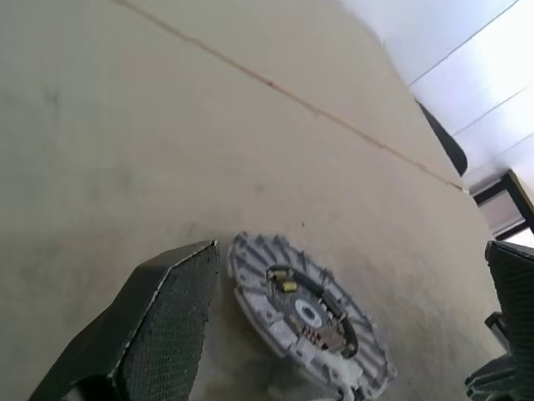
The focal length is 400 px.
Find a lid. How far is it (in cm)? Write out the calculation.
Location: (291, 299)
Edges: (238, 234), (374, 398)
Apparent size = √((374 - 238)² + (398 - 234)²) = 213 px
Real size ≈ 8.8 cm
Depth = focal length · real size / apparent size = 400 · 8.8 / 213 = 16.5 cm
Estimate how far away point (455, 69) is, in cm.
99.4
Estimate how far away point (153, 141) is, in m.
0.175
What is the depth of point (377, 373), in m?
0.179
